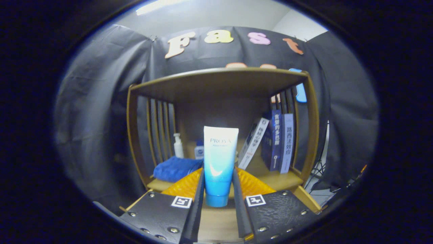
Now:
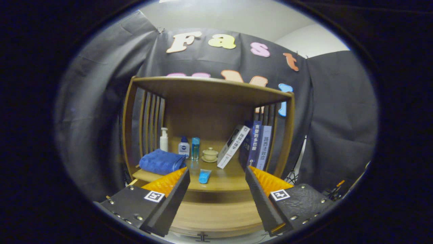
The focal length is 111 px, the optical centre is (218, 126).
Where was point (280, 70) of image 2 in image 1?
[285, 56]
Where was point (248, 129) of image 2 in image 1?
[267, 121]
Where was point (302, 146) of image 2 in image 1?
[326, 132]
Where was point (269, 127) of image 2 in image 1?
[290, 115]
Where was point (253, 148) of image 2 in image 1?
[276, 142]
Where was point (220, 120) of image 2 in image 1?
[236, 116]
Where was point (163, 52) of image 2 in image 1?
[162, 58]
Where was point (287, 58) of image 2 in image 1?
[288, 43]
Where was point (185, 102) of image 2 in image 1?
[195, 104]
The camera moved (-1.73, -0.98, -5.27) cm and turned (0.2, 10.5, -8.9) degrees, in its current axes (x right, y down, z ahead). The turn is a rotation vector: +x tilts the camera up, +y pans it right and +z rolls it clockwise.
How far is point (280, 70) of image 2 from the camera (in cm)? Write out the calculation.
Match in image 1: (285, 56)
Lens distortion: too large to triangulate
Depth by eye: about 73.6 cm
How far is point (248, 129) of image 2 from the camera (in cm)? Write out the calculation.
Match in image 1: (267, 121)
Lens distortion: small
Corrected for the turn = (267, 121) rotated by (-0.2, -10.5, 8.9) degrees = (244, 127)
Parallax in x = 244 - 248 = -4 px, too small to triangulate
Depth by eye: about 47.6 cm
